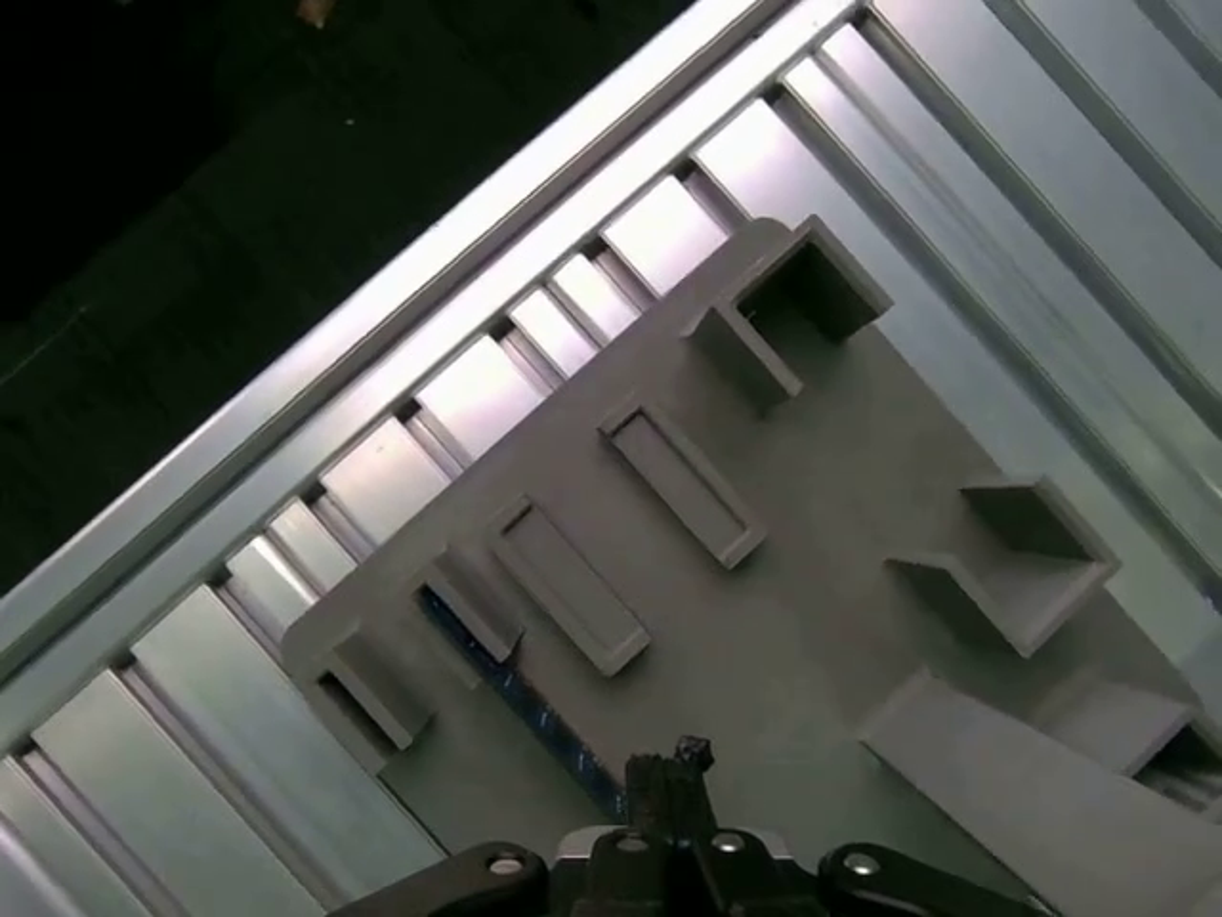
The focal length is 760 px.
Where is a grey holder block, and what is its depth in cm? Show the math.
Location: (642, 434)
Edge pixels: (621, 410), (750, 551)
Apparent size = √((750 − 621)² + (551 − 410)²) = 191 px
Physical size ≈ 5.6 cm
Depth = focal length × physical size / apparent size = 760 × 5.6 / 191 = 22.3 cm
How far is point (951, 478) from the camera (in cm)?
23.8
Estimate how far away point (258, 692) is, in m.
0.235
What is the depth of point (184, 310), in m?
1.030
